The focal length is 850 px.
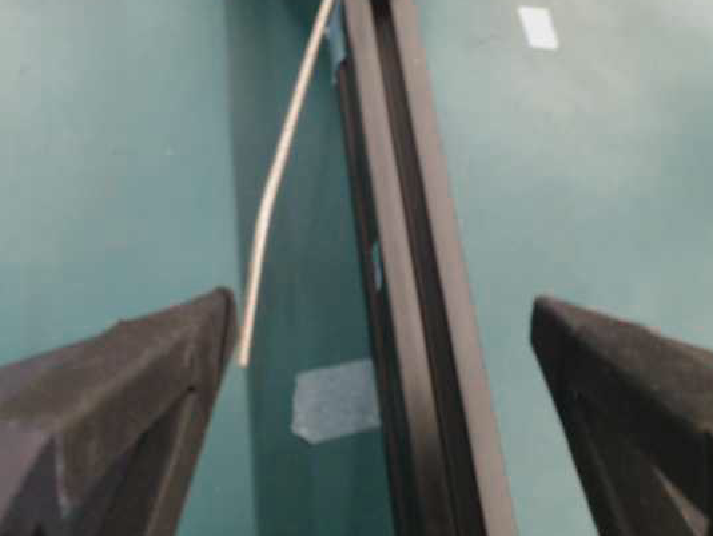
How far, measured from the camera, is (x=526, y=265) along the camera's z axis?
24.0cm

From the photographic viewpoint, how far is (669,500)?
0.111 metres

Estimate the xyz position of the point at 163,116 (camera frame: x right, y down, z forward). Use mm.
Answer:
(-54, -42, 238)

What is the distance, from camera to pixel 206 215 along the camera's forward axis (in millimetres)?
225

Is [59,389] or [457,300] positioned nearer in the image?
[59,389]

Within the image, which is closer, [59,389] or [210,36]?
[59,389]

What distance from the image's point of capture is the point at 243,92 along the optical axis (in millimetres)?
248

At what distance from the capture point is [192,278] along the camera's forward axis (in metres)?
0.216

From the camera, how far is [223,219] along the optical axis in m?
0.226

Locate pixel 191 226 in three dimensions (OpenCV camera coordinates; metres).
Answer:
(-0.043, -0.011, 0.223)

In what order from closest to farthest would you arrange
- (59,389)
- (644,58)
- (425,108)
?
(59,389) → (425,108) → (644,58)

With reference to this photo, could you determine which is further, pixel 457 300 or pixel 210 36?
pixel 210 36

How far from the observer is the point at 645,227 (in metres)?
0.256

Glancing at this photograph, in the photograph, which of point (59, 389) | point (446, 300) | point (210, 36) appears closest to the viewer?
point (59, 389)

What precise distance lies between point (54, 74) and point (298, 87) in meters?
0.068

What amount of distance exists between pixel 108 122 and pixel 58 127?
0.013 m

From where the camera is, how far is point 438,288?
0.188m

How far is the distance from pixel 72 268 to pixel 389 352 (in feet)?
0.277

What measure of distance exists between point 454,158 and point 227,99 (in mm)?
69

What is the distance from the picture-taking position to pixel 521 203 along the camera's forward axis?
0.821ft

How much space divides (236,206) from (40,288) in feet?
0.177

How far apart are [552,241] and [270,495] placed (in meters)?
0.110

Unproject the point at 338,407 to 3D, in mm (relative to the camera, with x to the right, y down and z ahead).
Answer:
(-4, 34, 207)
